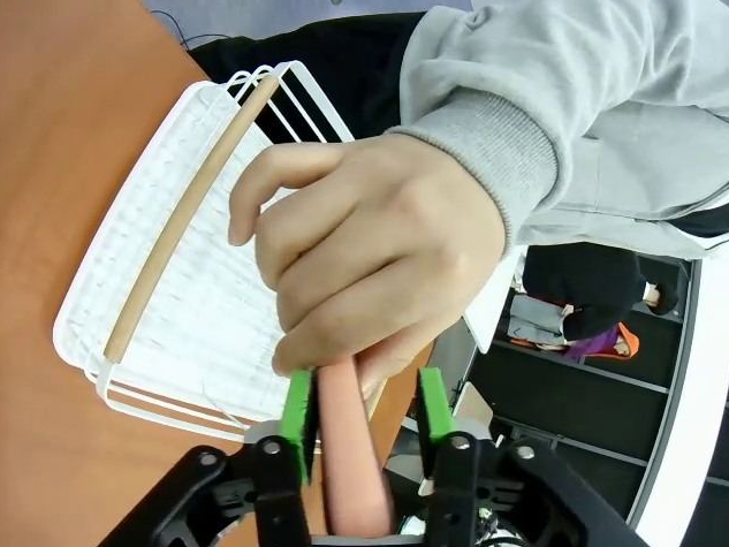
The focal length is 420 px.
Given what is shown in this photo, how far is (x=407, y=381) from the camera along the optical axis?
3.440 ft

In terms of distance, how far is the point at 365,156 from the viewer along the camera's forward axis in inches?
6.92

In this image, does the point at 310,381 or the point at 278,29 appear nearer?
the point at 310,381

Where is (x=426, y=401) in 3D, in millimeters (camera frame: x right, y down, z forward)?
(21, 43, 136)

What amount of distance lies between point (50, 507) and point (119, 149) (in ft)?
1.252

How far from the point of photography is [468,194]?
179mm

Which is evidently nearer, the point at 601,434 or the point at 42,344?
the point at 42,344

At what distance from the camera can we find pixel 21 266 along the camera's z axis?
0.883 feet

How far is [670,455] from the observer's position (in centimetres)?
329.9

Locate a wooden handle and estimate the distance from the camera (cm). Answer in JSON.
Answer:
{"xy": [185, 218], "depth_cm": 26.3}

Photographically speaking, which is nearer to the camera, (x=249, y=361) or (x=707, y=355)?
(x=249, y=361)

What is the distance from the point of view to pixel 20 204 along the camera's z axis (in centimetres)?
25.8

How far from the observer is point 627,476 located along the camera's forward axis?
11.859ft

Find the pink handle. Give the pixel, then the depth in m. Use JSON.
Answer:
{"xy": [347, 460], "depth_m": 0.115}

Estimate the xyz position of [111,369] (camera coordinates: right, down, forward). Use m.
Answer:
(-0.163, 0.061, 0.230)

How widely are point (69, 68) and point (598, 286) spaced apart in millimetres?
2602

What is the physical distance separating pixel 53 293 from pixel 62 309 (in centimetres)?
1.8

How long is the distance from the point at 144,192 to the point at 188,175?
55mm

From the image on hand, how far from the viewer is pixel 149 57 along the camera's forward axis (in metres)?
0.324
